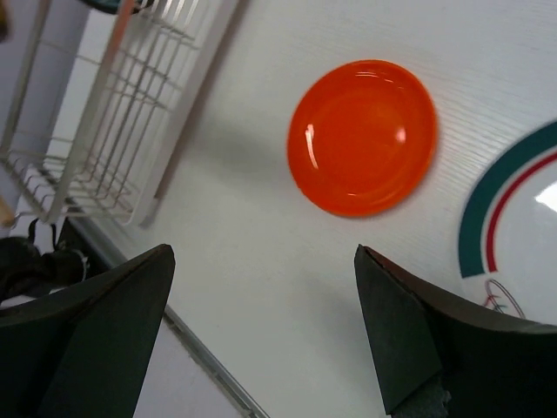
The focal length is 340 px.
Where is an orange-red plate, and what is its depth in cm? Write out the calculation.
Position in the image: (362, 135)
Edges: (362, 61), (362, 215)
Size in pixels = 215 − 61 = 154 px
Physical size ≈ 15.0 cm
Distance = focal length × physical size / size in pixels = 340 × 15.0 / 154 = 33.1 cm
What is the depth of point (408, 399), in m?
0.090
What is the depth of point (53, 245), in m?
0.649
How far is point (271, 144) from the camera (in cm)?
40.1
